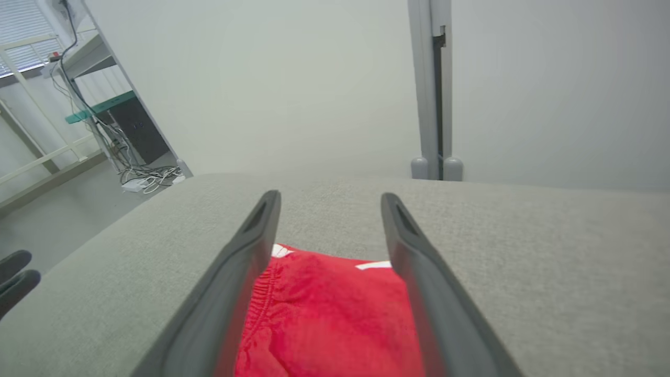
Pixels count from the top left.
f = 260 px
real distance the surface at x=485, y=66 to the red garment at x=325, y=319 (cm) ... 48.4
proximity winner the red garment at x=325, y=319 vs the surface at x=523, y=227 ... red garment at x=325, y=319
camera-to-surface at x=142, y=229 distance (cm) ... 39.3
camera range to the surface at x=485, y=66 (cm) ... 43.7
